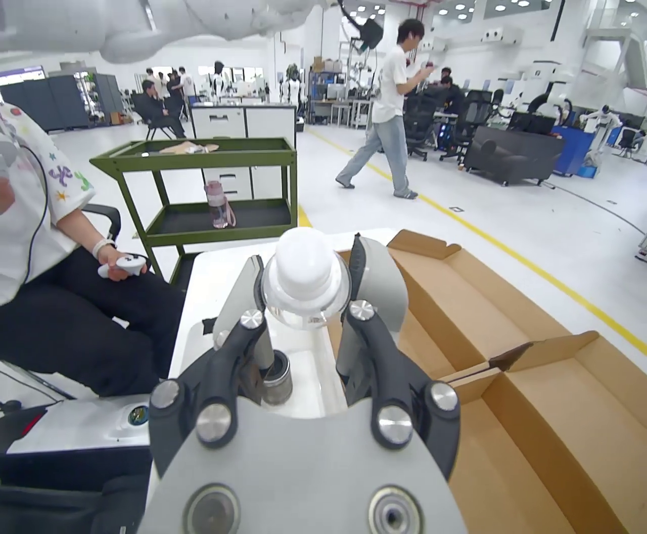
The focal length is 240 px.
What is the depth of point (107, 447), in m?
0.47
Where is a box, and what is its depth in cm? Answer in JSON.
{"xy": [553, 445], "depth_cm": 24.4}
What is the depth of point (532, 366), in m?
0.33
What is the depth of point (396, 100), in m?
1.93
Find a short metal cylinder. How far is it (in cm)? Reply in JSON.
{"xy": [277, 383], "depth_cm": 31.2}
